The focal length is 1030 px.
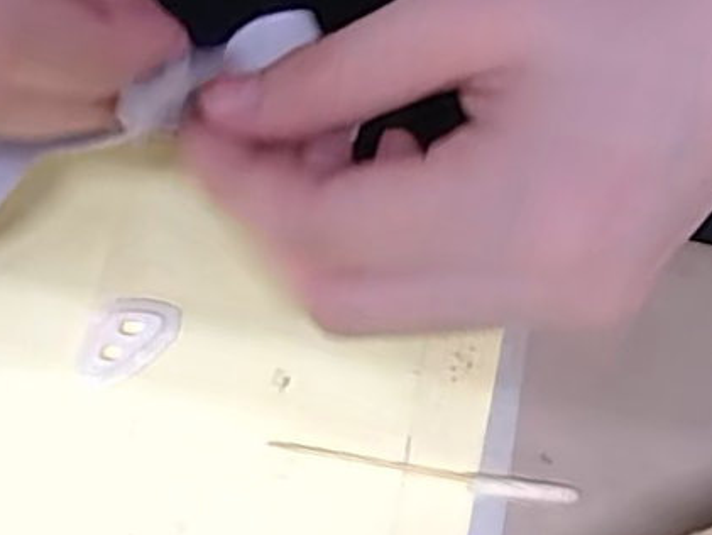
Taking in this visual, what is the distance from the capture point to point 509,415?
234 millimetres

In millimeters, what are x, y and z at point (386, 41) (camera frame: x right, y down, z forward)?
(6, -42, 189)

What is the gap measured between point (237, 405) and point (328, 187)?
7.1 cm

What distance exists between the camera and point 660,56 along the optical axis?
16.9 centimetres

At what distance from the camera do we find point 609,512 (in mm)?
230

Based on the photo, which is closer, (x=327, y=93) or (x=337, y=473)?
(x=327, y=93)

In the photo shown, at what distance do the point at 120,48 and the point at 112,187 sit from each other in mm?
74

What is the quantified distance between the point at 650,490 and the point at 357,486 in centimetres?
6.6

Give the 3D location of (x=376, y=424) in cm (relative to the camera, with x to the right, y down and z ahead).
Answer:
(0.5, 3.5, 23.1)

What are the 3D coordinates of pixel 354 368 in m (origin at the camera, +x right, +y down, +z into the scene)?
(0.000, 0.023, 0.235)

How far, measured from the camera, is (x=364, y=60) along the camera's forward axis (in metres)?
0.190

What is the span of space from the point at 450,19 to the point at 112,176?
9.9 centimetres

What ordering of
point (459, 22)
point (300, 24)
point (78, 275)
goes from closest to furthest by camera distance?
point (459, 22) < point (300, 24) < point (78, 275)

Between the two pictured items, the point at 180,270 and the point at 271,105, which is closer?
the point at 271,105

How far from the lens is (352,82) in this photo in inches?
7.51

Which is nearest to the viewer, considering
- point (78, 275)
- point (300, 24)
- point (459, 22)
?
point (459, 22)

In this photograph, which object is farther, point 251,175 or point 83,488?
point 83,488

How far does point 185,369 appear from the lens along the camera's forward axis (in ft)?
0.762

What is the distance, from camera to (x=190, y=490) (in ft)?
0.738

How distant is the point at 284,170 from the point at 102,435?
8.1cm

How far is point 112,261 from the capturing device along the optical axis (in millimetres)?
238

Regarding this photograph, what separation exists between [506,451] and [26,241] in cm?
12.1

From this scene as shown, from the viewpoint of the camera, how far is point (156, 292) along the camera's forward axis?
23.7 cm
